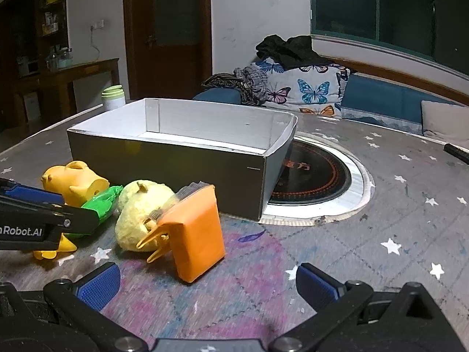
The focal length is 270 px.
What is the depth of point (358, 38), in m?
1.97
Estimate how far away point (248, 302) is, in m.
0.19
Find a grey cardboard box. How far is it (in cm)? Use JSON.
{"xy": [176, 143], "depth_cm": 26.9}
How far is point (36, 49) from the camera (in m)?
2.98
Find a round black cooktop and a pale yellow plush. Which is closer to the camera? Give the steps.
Round black cooktop: at (314, 176), depth: about 36.7 cm
Pale yellow plush: at (133, 226), depth: about 21.5 cm
Compare the depths: 21.5 < 36.7
Answer: pale yellow plush
